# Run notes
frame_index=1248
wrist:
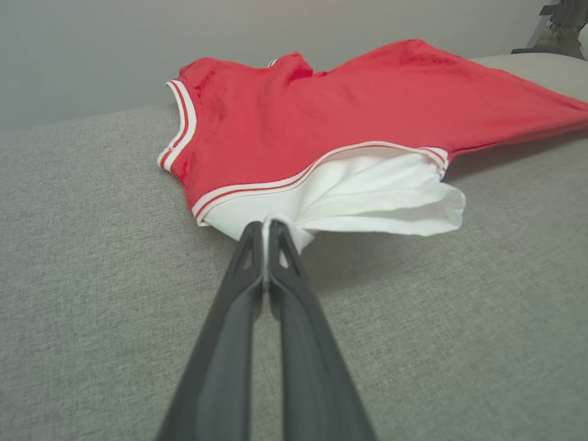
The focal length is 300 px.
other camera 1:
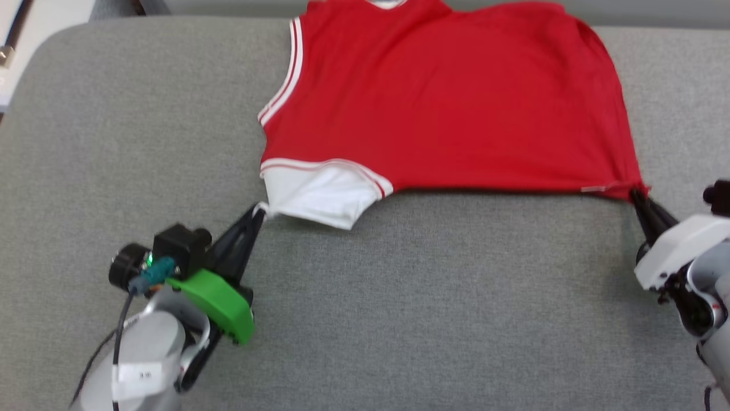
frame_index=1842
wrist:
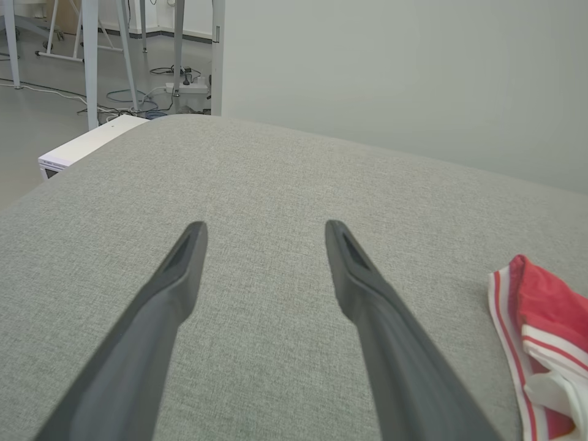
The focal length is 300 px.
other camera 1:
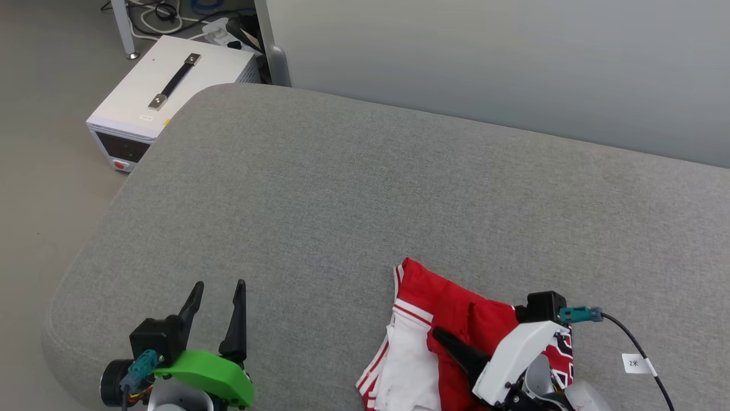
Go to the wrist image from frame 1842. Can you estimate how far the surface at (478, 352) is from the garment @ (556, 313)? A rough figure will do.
60 mm or so.
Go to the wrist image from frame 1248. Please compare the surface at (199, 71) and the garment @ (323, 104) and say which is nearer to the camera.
The garment @ (323, 104) is closest.
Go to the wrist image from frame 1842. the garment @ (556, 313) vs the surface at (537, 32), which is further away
the surface at (537, 32)
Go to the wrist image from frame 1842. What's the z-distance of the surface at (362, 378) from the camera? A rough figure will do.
It's roughly 197 mm from the lens.
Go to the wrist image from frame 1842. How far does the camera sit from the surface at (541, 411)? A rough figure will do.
201 mm or so.
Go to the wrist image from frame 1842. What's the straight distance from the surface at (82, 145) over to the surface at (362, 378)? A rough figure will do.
Roughly 834 mm.
